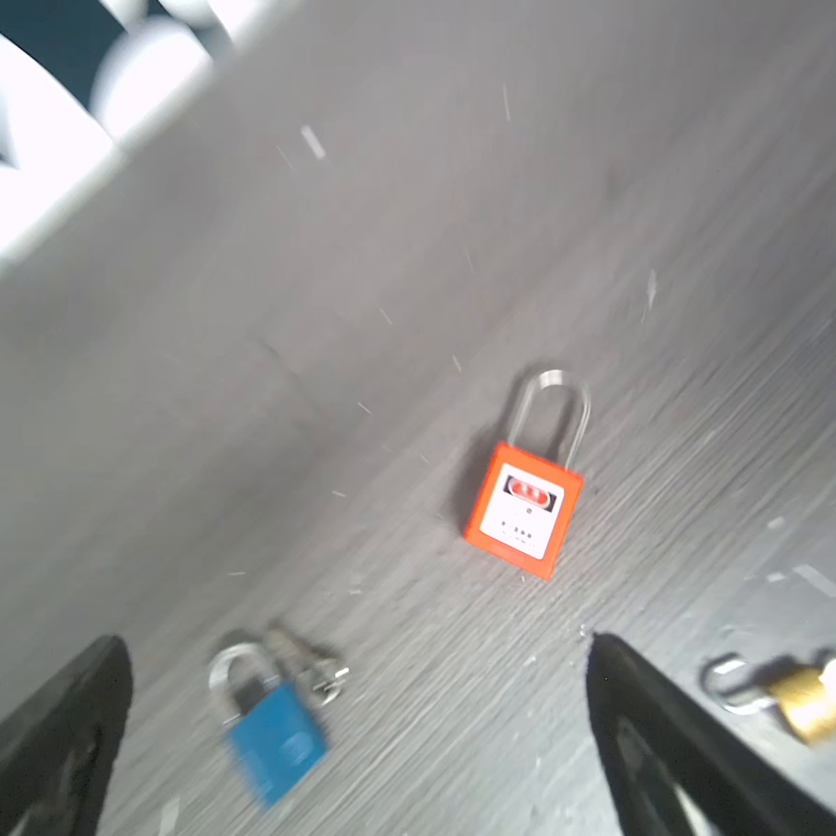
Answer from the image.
- To make the blue padlock near (276, 738) bump the red padlock near (527, 500) by a sideways shove, should the shove go rightward or leftward, as the camera sees it?
= rightward
- Keeping the red padlock near (527, 500) visible while masking the large brass padlock near (811, 694), from which side of the image should a card slide in: right or left?
= right
- Exchanging the large brass padlock near (811, 694) with the blue padlock near (276, 738), does the blue padlock near (276, 738) travel toward the image's right or left side?
= right
